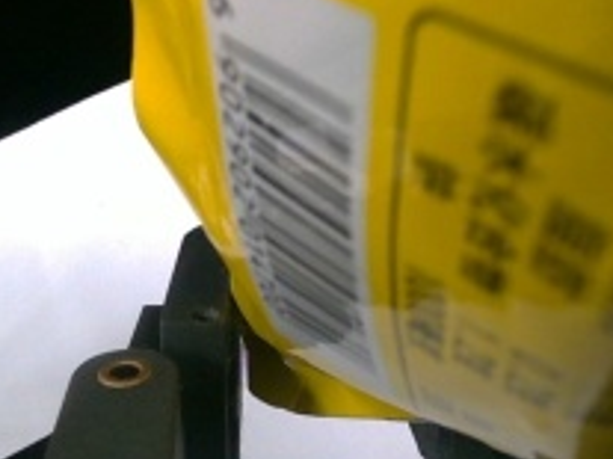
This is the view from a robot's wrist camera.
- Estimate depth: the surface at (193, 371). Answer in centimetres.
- 8.3 centimetres
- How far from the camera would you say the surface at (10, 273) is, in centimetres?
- 30.9 centimetres
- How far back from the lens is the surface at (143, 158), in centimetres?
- 34.8 centimetres
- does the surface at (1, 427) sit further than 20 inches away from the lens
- nope
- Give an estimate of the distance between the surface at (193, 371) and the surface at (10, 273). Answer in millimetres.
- 261 millimetres
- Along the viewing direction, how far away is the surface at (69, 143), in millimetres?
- 376 millimetres
